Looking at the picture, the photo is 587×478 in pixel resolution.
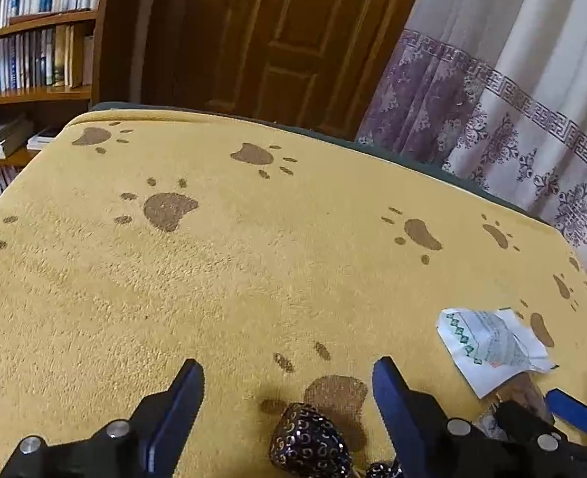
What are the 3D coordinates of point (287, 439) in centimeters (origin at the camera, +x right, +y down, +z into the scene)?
(-0.2, 8.0, 11.3)

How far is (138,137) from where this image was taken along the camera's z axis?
0.293m

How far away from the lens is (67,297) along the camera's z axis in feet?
0.505

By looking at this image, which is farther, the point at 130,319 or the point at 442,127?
the point at 442,127

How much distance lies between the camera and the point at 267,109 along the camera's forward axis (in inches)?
44.30

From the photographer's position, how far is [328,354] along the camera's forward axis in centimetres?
17.7

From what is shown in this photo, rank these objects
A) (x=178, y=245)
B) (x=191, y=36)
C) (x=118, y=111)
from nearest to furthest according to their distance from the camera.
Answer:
(x=178, y=245) < (x=118, y=111) < (x=191, y=36)

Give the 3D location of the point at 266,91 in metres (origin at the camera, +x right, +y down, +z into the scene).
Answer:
(-0.092, -0.530, 1.078)

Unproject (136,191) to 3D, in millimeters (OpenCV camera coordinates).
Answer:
(-123, -41, 235)

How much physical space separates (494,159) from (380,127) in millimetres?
345

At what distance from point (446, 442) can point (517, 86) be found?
29.17 inches

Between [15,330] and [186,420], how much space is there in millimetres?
132

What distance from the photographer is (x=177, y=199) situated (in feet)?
0.782

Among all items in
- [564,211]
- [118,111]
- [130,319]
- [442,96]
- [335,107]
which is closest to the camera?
[130,319]

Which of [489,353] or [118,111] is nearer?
[489,353]

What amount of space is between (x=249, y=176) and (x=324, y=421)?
217 millimetres

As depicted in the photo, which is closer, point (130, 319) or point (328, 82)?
point (130, 319)

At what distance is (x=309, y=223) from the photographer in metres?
0.258

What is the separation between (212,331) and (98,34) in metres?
0.949

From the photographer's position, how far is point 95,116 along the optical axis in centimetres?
30.5

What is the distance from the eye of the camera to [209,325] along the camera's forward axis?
170 millimetres

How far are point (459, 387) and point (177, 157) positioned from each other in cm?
29.6

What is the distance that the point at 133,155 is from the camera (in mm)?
269
